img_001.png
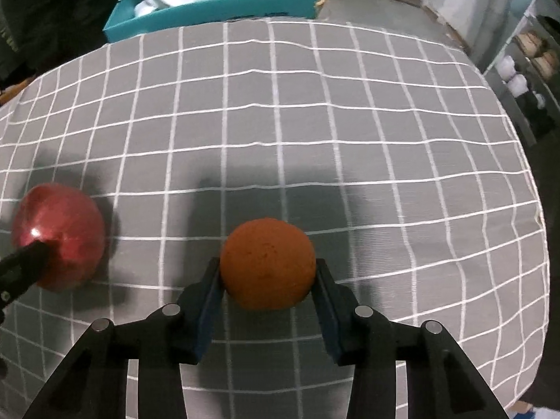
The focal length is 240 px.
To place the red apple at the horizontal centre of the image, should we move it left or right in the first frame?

right

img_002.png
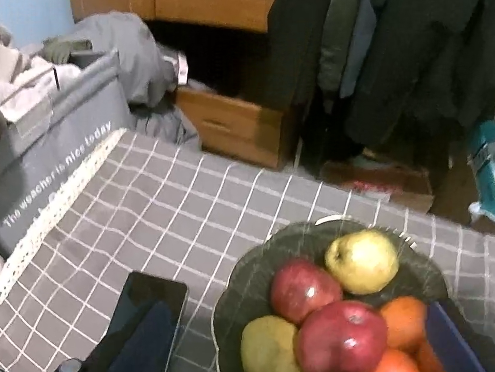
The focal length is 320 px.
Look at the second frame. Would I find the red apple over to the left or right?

right

